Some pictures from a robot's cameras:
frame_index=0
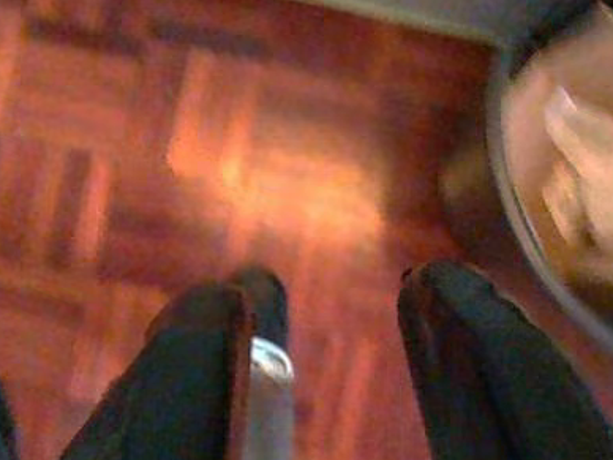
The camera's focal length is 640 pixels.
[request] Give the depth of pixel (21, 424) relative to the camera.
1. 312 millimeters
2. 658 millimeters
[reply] 2.
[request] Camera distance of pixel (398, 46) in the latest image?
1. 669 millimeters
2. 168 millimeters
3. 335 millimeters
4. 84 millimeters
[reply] 1.
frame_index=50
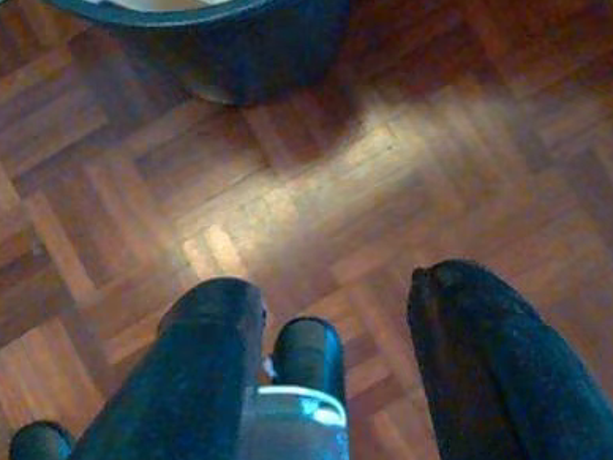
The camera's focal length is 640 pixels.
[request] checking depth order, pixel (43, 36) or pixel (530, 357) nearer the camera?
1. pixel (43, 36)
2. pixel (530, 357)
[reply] 2.
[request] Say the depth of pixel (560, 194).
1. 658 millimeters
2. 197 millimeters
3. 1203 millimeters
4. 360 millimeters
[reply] 1.
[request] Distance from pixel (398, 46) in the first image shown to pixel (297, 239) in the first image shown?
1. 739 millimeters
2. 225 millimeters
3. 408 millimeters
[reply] 2.
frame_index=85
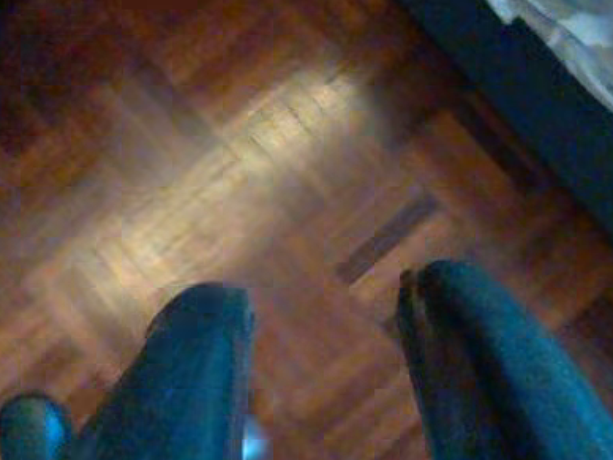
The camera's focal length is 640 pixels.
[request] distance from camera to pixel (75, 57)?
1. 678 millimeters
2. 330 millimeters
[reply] 1.
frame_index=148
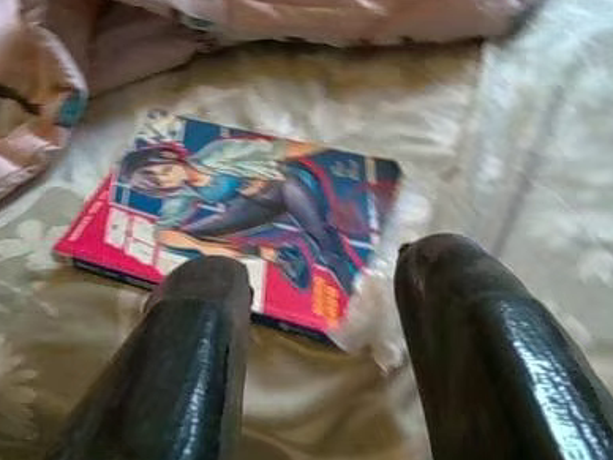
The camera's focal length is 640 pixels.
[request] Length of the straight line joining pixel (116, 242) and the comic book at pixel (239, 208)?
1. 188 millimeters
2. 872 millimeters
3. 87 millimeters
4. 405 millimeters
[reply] 3.
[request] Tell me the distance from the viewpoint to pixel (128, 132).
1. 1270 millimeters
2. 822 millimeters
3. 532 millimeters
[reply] 3.
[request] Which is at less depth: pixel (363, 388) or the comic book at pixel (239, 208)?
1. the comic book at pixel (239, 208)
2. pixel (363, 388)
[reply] 2.
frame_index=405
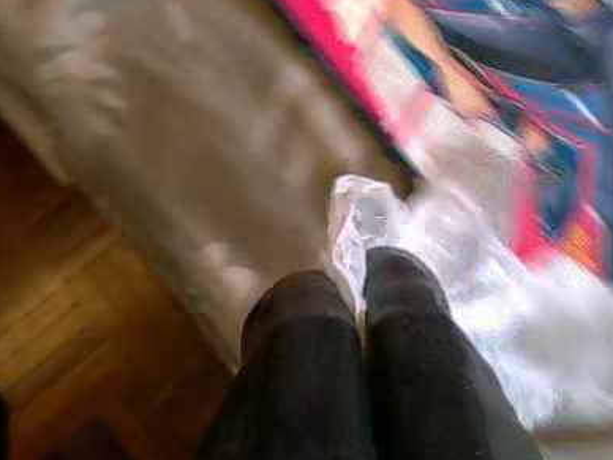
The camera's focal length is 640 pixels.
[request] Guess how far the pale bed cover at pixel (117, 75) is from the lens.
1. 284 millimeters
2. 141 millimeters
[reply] 1.
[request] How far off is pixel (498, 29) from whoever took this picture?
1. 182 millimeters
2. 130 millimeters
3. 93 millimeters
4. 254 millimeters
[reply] 4.
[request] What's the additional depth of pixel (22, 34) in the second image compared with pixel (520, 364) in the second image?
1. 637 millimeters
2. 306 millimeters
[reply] 1.
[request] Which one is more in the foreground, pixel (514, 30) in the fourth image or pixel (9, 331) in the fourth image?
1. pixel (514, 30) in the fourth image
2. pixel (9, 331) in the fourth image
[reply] 2.
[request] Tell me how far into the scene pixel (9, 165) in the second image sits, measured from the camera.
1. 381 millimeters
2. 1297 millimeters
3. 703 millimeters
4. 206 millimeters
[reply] 3.
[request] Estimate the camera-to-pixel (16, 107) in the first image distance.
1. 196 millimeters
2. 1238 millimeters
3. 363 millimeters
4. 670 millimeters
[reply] 4.
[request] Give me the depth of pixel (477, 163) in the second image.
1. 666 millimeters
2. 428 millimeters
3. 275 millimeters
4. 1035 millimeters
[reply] 1.
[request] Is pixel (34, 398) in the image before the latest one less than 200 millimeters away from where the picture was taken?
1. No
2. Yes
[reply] 1.
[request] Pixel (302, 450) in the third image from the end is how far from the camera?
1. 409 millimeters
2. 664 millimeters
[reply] 2.
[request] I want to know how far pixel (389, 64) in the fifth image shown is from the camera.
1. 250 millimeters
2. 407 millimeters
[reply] 1.
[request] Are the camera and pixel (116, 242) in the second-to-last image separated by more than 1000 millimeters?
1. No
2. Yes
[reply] 1.
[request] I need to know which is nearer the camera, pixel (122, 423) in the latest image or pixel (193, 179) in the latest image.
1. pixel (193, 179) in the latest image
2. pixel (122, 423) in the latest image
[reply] 1.
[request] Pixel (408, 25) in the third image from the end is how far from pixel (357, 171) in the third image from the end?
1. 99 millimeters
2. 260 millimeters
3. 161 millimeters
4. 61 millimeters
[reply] 3.
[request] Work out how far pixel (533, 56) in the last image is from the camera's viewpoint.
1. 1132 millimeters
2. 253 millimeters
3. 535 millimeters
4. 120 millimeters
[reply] 2.
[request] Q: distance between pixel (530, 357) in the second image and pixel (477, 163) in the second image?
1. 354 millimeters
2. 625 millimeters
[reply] 2.
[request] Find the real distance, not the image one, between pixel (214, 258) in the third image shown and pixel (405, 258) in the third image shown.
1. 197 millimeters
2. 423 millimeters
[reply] 1.
